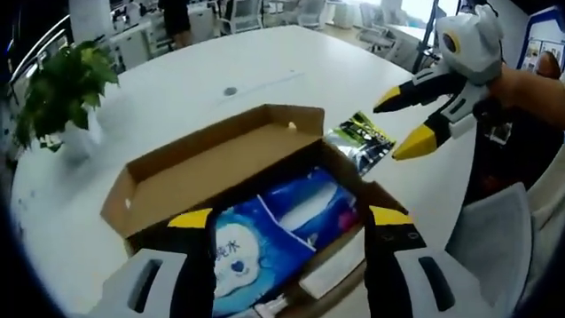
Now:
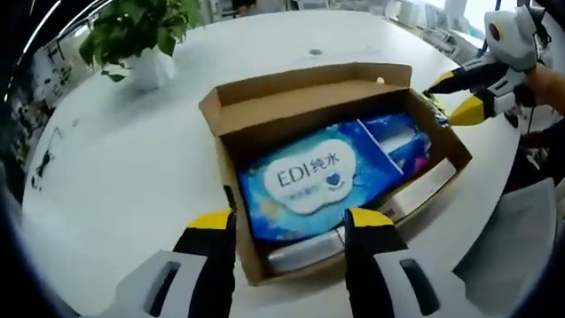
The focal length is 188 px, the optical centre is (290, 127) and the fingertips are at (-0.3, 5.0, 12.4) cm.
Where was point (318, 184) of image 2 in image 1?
[224, 271]
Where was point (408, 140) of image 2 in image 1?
[323, 206]
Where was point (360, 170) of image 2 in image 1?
[266, 252]
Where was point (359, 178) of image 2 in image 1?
[266, 261]
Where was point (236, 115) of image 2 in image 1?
[144, 202]
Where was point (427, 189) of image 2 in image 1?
[344, 266]
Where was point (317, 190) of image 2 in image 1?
[225, 277]
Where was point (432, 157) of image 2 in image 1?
[360, 212]
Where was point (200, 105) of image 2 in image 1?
[104, 206]
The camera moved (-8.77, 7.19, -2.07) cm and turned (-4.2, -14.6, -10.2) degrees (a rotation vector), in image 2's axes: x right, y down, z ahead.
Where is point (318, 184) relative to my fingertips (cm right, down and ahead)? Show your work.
Same point in image 1: (224, 271)
Lens distortion: too large to triangulate
Estimated depth ≈ 20.1 cm
Right of the camera ≈ 3.1 cm
Down from the camera ≈ 6.2 cm
From the fingertips = (right, down, depth) - fingertips = (3.1, 6.2, 20.1) - (-0.3, 5.0, 12.4) = (3.4, 1.2, 7.7) cm
Between the fingers? no
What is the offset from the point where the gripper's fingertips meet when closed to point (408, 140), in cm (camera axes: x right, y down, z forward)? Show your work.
Same point in image 1: (323, 206)
Lens distortion: noticeable, but triangulation still works here
With the camera's turn undone = (323, 206) rotated by (4.2, 14.6, 10.2) degrees = (359, 204)
Disparity in y = 204 - 140 = 64 px
Pixels from centre = 204 - 127 = 77 px
Depth = (focal length × move down - pixels from centre × move ahead) / disparity = (188 × 7.19 - 77 × (-2.07)) / 64 = (1351.72 - (-159.39)) / 64 = 1511.11 / 64 = 23.6 cm
Right of the camera ≈ 17.3 cm
Down from the camera ≈ 1.9 cm
From the fingertips = (right, down, depth) - fingertips = (17.3, 1.9, 23.6) - (-0.3, 5.0, 12.4) = (17.6, -3.1, 11.2) cm
Between the fingers? no
